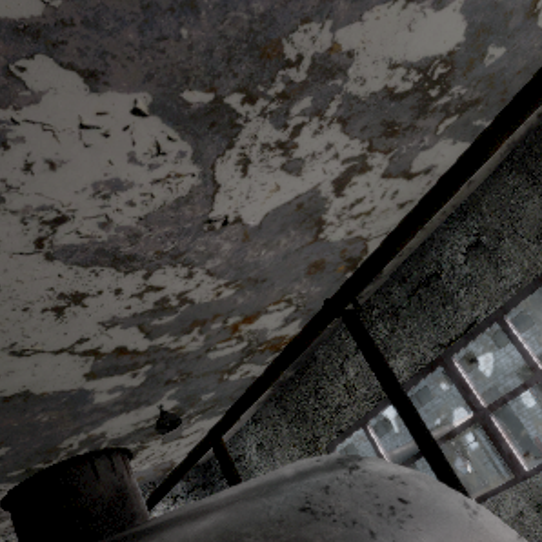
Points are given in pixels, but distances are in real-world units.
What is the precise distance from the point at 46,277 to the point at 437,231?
680 centimetres

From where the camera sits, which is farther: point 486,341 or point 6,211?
point 486,341

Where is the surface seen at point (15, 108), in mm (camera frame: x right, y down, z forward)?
(-1945, -1240, 4553)

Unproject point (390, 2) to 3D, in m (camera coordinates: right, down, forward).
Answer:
(1.11, -2.48, 5.42)

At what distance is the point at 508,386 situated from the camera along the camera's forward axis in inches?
1363

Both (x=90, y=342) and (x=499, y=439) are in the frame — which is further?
(x=499, y=439)

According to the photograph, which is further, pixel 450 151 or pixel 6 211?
pixel 450 151

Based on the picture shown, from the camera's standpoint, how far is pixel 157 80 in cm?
495

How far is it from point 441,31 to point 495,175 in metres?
4.02

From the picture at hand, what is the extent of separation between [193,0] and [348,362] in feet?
29.8

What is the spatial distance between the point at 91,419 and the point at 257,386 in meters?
6.45

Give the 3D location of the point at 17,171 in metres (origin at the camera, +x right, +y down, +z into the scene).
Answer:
(-2.15, -0.84, 5.06)

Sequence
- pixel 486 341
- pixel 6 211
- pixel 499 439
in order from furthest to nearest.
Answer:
1. pixel 486 341
2. pixel 499 439
3. pixel 6 211

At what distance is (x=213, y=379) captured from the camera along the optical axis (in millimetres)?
11509

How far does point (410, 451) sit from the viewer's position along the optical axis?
2250 centimetres

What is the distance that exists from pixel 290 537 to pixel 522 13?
623 centimetres

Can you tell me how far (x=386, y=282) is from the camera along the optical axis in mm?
11390

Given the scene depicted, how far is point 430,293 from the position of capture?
1063cm

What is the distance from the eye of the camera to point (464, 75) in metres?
6.92

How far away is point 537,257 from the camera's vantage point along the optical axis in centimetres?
904

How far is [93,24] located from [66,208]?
1.96 metres

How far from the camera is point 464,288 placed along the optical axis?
10069 millimetres

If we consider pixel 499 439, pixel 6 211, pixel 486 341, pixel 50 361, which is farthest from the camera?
pixel 486 341
